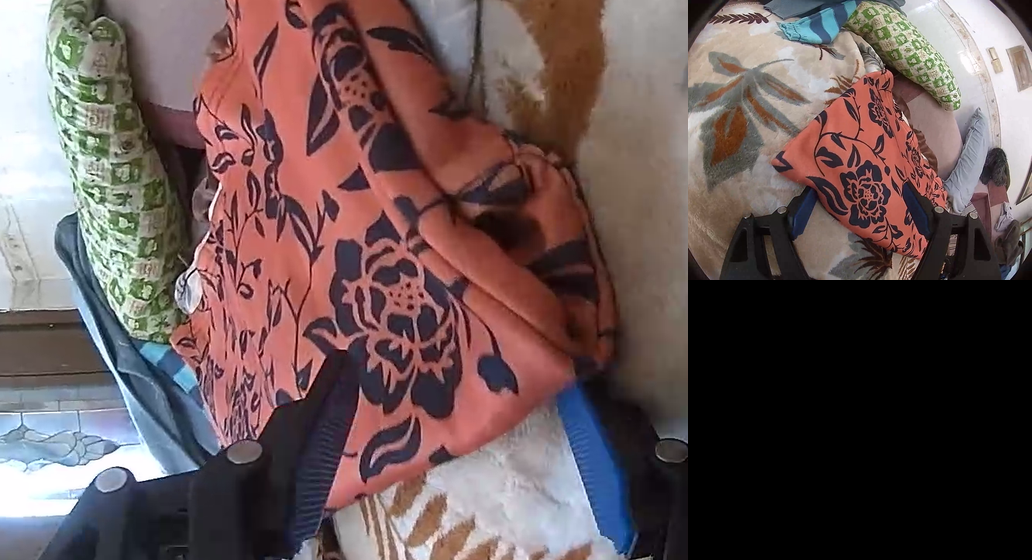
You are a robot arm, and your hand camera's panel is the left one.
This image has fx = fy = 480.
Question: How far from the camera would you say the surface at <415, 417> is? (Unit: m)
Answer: 0.145 m

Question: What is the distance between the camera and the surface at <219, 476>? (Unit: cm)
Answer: 7.9 cm

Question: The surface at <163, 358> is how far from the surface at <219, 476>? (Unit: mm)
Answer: 713 mm

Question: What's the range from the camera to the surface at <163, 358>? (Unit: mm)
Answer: 730 mm

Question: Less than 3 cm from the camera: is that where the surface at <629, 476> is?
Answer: No

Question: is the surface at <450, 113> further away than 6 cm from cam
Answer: Yes

